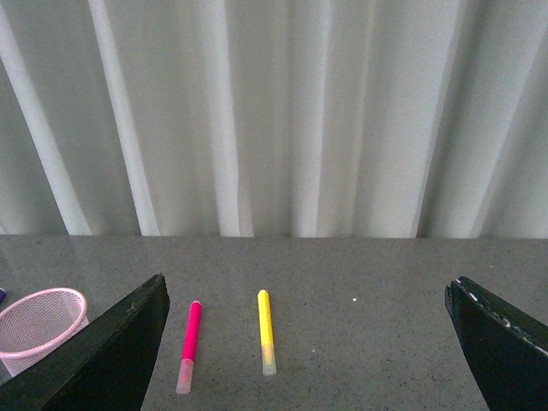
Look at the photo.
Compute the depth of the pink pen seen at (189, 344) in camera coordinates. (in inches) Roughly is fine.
approx. 16 inches
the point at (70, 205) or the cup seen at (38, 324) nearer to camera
the cup seen at (38, 324)
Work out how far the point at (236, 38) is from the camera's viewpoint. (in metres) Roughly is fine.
approx. 0.49 metres
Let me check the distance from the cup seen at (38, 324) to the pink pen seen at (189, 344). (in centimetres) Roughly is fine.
approx. 17 centimetres
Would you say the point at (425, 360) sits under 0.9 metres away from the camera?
yep
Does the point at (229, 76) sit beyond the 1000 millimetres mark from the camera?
nope
